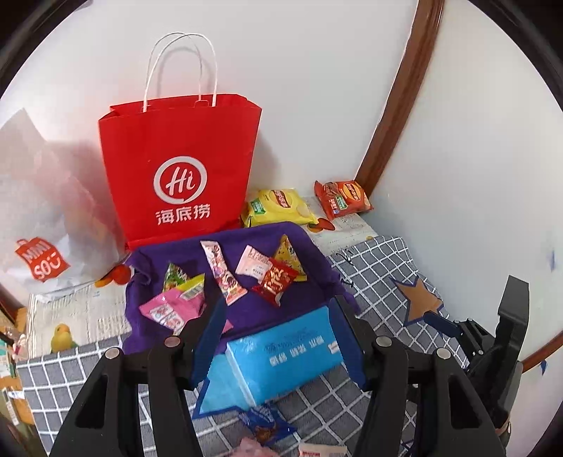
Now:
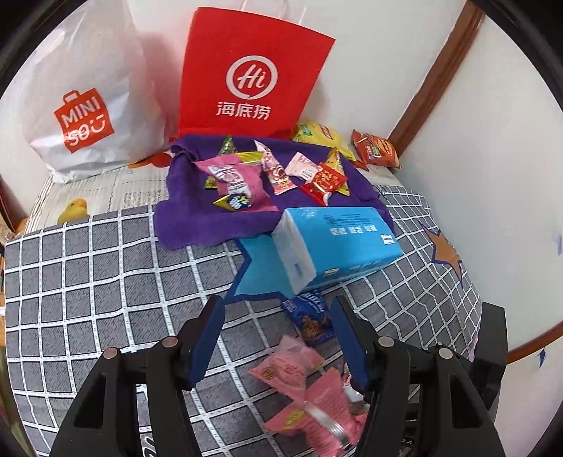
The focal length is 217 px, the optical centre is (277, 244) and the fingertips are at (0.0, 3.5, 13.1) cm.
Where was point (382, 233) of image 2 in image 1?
[330, 342]
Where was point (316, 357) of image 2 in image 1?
[270, 454]
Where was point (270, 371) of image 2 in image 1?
out of view
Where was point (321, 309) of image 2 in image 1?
[271, 419]
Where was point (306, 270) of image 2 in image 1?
[250, 398]
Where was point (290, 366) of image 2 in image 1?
out of view
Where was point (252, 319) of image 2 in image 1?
[216, 430]
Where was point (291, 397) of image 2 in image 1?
out of view
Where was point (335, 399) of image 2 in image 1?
out of view
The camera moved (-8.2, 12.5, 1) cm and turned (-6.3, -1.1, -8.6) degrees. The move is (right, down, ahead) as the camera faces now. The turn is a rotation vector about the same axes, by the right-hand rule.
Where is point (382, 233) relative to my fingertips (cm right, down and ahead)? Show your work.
In image 1: (330, 342)
Lens distortion: too large to triangulate
Depth by eye ≈ 26.6 cm
Right of the camera ≈ 14.1 cm
Down from the camera ≈ -1.4 cm
Offset = (right, down, depth) - fingertips = (14.1, -1.4, 26.6) - (0.0, 3.5, 13.1) = (14.1, -4.9, 13.5) cm
Would the fingertips close on that exact spot? no
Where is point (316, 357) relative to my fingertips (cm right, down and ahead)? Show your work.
In image 1: (270, 454)
Lens distortion: too large to triangulate
Depth by eye ≈ 18.3 cm
Right of the camera ≈ 3.7 cm
Down from the camera ≈ 10.7 cm
Offset = (right, down, depth) - fingertips = (3.7, 10.7, 18.3) - (0.0, 3.5, 13.1) = (3.7, 7.2, 5.2) cm
Would the fingertips close on that exact spot? no
